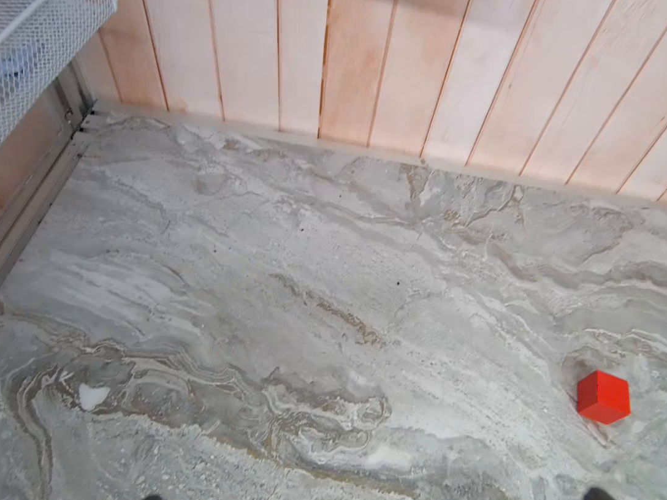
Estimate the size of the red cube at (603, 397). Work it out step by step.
True span ≈ 4.4 cm
Edges: (603, 372), (603, 425)
Apparent span = 425 − 372 = 53 px
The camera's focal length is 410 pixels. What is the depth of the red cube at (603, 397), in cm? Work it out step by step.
Distance from the camera = focal length × true span ÷ apparent span = 410 × 4.4 ÷ 53 = 34.0 cm
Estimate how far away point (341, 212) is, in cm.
44.0
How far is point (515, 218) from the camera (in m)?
0.479
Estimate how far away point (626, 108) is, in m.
0.478
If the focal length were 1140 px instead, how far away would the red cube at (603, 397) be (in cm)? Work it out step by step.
Distance from the camera = focal length × true span ÷ apparent span = 1140 × 4.4 ÷ 53 = 94.6 cm
